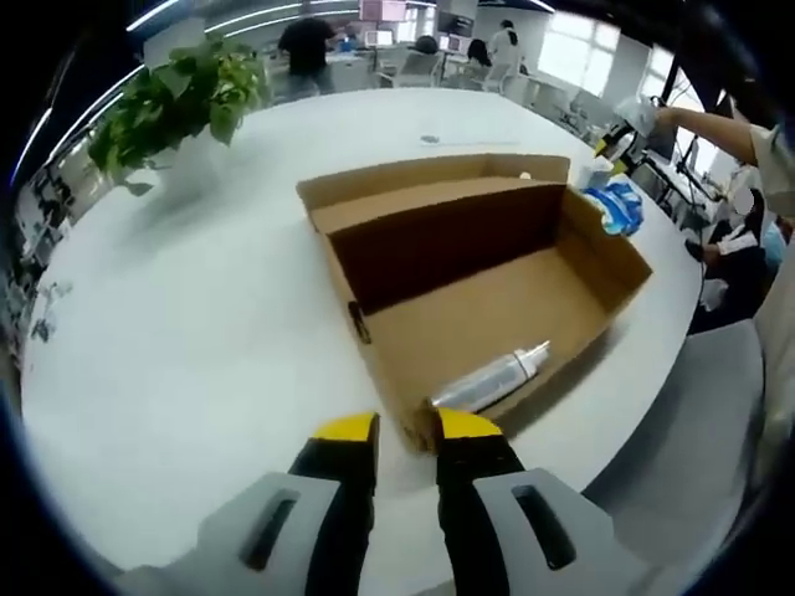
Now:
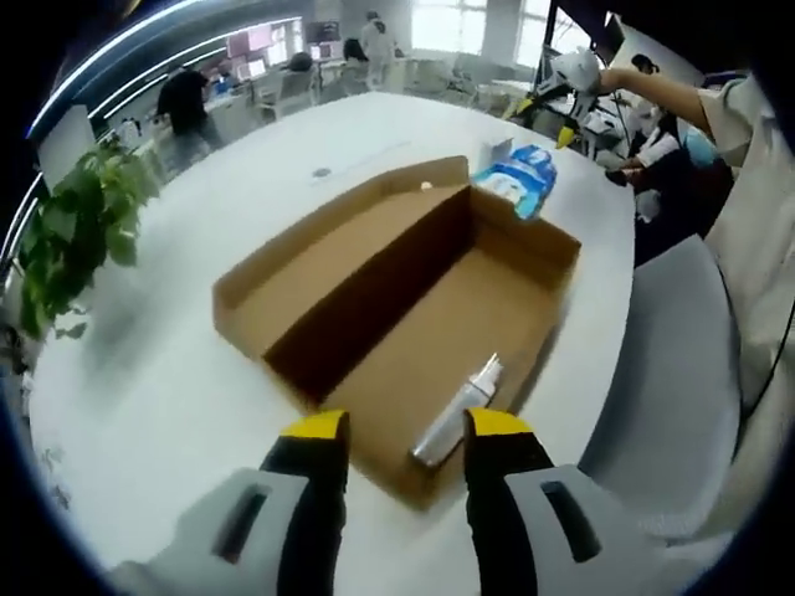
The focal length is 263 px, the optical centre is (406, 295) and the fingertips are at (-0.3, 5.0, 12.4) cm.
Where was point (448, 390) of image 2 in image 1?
[489, 358]
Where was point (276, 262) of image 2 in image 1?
[368, 188]
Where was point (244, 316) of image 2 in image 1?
[320, 213]
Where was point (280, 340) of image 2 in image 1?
[350, 228]
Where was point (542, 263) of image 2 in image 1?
[610, 280]
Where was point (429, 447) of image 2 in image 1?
[450, 402]
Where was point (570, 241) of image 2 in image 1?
[643, 265]
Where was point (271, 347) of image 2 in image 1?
[339, 229]
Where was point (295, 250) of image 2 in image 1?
[388, 186]
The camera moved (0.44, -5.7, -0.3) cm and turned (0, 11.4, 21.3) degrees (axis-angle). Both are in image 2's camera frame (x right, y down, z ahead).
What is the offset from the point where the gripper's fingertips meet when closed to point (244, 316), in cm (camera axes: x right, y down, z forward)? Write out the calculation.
In image 1: (320, 213)
Lens distortion: too large to triangulate
Estimated depth ≈ 23.4 cm
Right of the camera ≈ -16.8 cm
Down from the camera ≈ 2.1 cm
From the fingertips = (right, down, depth) − fingertips = (-16.8, 2.1, 23.4) − (-0.3, 5.0, 12.4) = (-16.5, -2.9, 11.0) cm
Would the fingertips close on that exact spot? no
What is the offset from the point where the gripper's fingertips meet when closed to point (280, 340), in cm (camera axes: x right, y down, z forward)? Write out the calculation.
In image 1: (350, 228)
Lens distortion: too large to triangulate
Estimated depth ≈ 17.6 cm
Right of the camera ≈ -9.4 cm
Down from the camera ≈ 3.3 cm
From the fingertips = (right, down, depth) − fingertips = (-9.4, 3.3, 17.6) − (-0.3, 5.0, 12.4) = (-9.1, -1.7, 5.2) cm
Would the fingertips close on that exact spot? no
